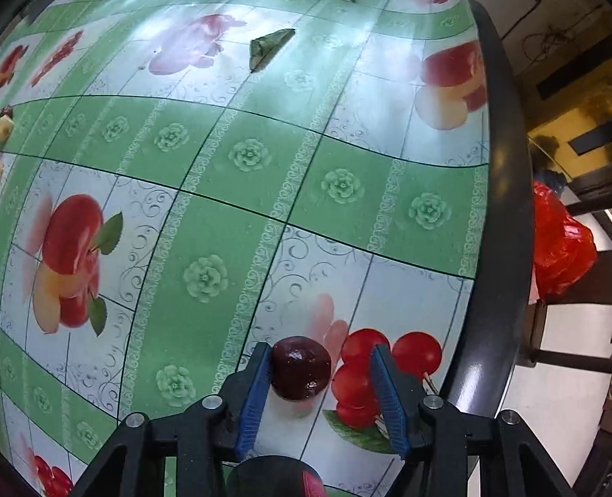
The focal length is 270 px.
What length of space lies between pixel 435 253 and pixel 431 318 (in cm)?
3.2

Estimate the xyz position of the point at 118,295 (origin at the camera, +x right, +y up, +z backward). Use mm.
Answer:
(-101, -22, -117)

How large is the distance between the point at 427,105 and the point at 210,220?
0.147m

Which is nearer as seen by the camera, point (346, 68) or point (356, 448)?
point (356, 448)

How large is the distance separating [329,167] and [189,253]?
8.5 centimetres

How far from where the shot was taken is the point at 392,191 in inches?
5.41

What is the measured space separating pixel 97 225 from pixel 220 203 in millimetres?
79

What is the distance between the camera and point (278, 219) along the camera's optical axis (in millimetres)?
133

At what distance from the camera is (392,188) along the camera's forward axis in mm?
138

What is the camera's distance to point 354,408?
11.9 cm

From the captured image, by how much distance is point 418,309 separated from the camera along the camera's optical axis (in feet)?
0.390

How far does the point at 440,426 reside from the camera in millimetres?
56

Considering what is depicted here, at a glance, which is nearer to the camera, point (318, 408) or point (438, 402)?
point (438, 402)

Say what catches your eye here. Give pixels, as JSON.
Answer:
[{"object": "loose leaf", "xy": [266, 48]}, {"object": "red plastic bag", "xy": [560, 244]}]

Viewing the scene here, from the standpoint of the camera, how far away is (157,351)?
114 millimetres

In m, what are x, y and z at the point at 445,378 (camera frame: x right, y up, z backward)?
(0.065, -0.058, -0.101)

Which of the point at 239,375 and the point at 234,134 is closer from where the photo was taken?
the point at 239,375

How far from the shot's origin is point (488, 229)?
4.00 inches
